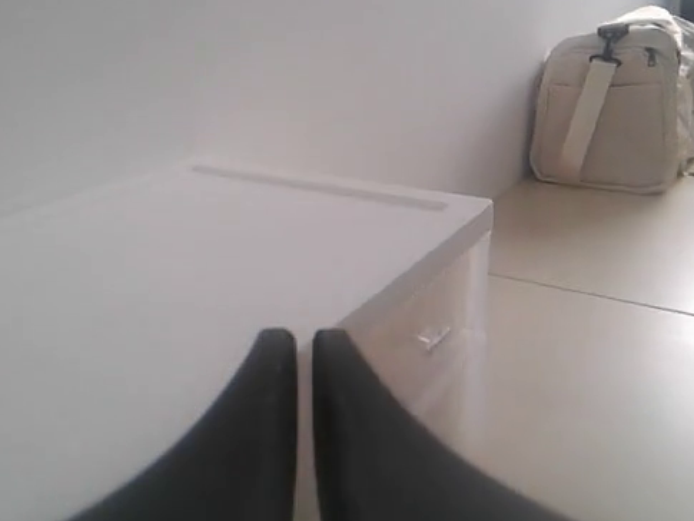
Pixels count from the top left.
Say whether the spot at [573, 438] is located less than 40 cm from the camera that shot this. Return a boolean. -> False
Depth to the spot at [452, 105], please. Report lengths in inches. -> 36.5 in or so.
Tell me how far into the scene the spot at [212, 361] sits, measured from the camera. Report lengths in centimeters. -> Roughly 27.8 cm from the viewpoint.
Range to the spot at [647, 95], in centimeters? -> 110.2 cm, roughly.
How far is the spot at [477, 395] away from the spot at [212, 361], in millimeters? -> It's about 420 mm.
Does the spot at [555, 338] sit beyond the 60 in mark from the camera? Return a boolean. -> False
